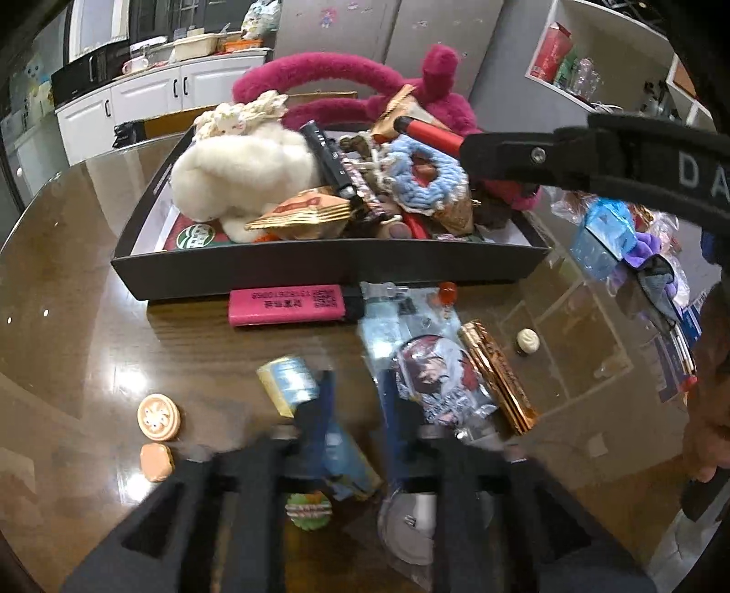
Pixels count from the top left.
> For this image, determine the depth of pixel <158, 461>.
9.3 centimeters
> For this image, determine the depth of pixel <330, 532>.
10.0 centimeters
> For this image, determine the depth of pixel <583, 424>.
15.4 centimeters
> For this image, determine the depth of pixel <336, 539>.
9.8 centimeters
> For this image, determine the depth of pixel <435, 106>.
17.6 centimeters
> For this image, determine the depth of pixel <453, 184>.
16.2 centimeters
